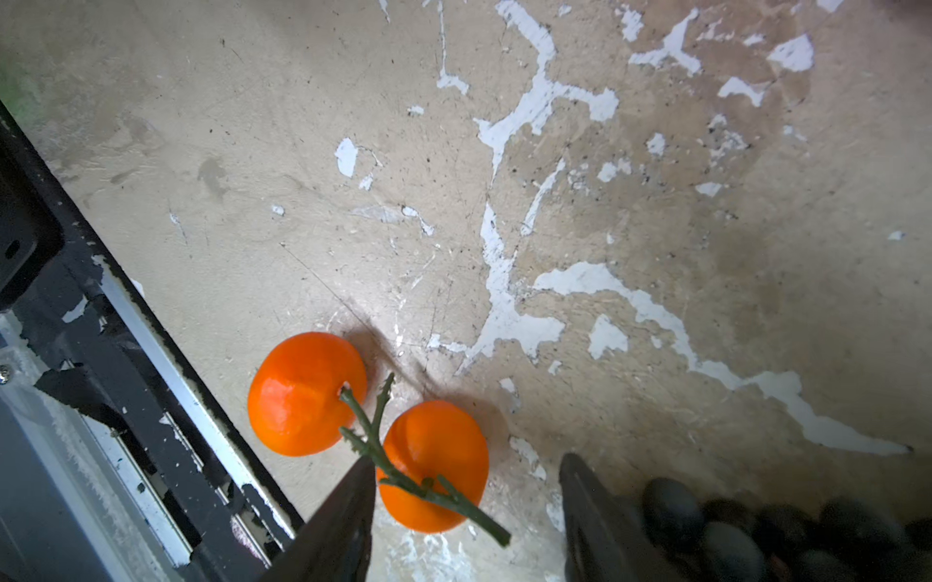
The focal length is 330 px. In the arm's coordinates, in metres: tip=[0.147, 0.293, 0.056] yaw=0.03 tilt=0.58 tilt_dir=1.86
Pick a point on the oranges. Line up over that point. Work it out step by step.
Oranges: at (434, 467)
Where the gripper would land: (474, 442)
Error right in the image: about -0.012 m
Error up in the image: about -0.006 m
Image right, in the arm's axes = (cos(yaw), sin(yaw)) = (cos(0.03), sin(0.03)) = (1.000, 0.030)
Image up, in the arm's axes = (-sin(yaw), cos(yaw)) = (-0.030, 1.000)
Move = error right * image right + error up * image up = -0.012 * (1.000, 0.030) + (-0.006) * (-0.030, 1.000) = (-0.012, -0.006) m
New position = tip + move = (0.147, 0.293) + (-0.012, -0.006) = (0.135, 0.287) m
Distance to move = sqrt((-0.012)^2 + (-0.006)^2) = 0.013 m
Lined up before the move (within 0.02 m)? 0.013 < 0.02, so yes
